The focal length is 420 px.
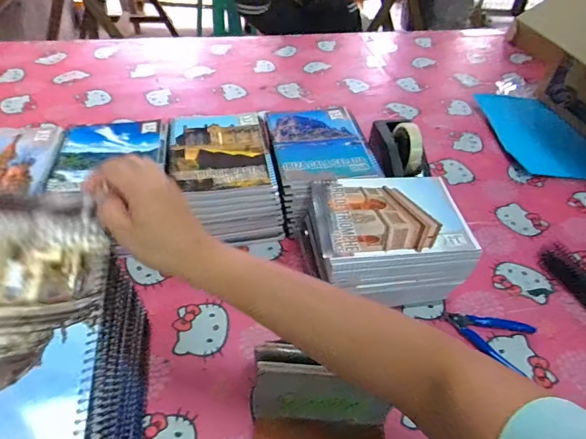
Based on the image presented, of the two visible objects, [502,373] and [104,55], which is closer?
[502,373]

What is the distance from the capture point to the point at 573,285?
2.131 ft

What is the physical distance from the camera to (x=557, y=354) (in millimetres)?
564

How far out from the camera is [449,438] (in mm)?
312

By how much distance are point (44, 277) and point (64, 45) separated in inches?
43.56

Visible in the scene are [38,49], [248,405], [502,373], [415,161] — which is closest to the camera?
[502,373]

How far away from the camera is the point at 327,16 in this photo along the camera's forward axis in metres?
1.752

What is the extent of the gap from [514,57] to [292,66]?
0.699m

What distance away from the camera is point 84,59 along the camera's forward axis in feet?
3.630

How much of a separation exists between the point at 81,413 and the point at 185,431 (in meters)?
0.240

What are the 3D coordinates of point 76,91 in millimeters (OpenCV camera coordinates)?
(-520, -308, 996)

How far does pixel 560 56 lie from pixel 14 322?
114.2 cm

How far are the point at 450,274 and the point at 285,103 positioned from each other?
0.632 meters

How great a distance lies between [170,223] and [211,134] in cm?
38.1

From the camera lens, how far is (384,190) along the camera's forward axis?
605 mm

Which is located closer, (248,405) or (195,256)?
(195,256)

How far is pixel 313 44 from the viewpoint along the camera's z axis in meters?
1.232

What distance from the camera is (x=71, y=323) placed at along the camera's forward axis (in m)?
0.295

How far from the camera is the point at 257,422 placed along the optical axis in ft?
1.578

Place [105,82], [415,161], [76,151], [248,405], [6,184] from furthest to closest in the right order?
[105,82]
[415,161]
[76,151]
[6,184]
[248,405]

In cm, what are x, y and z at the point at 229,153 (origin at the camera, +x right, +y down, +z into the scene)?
(-9.9, -10.3, 64.8)

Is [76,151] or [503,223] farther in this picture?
[503,223]

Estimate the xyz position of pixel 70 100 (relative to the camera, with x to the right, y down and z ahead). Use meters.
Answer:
(-0.516, -0.276, 0.961)
